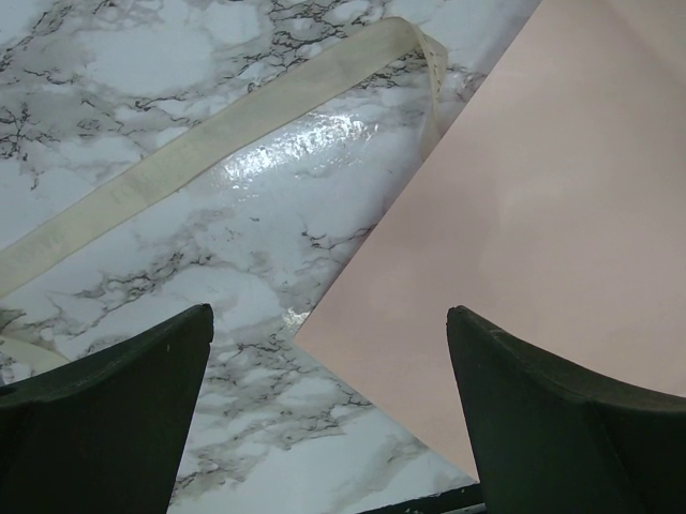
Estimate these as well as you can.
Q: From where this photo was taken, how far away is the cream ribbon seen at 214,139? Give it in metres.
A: 0.26 metres
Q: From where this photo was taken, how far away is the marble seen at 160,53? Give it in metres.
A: 0.25 metres
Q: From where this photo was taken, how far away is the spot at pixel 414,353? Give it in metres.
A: 0.29 metres
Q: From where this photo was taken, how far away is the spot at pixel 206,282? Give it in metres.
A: 0.28 metres
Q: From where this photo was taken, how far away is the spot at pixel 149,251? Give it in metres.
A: 0.28 metres
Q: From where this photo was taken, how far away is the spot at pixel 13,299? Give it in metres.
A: 0.29 metres
